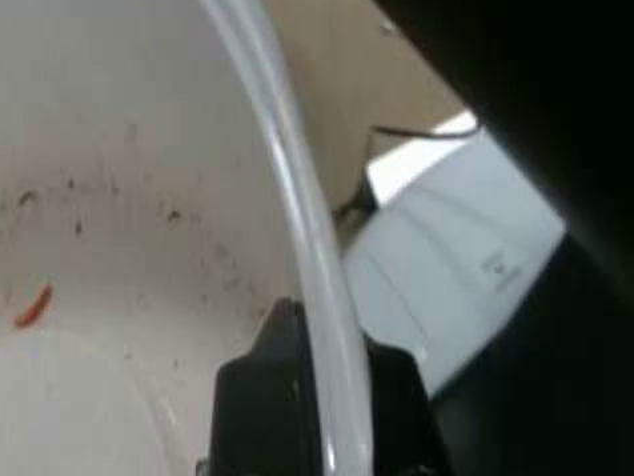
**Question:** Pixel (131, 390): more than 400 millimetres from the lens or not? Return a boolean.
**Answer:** False

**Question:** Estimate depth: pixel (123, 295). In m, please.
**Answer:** 0.204 metres.

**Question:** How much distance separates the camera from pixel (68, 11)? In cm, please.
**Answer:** 17.7 centimetres.

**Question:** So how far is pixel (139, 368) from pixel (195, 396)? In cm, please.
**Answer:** 2.0 centimetres.

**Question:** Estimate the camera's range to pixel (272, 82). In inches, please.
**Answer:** 4.7 inches.

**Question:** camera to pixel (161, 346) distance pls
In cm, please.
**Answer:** 20.0 centimetres.

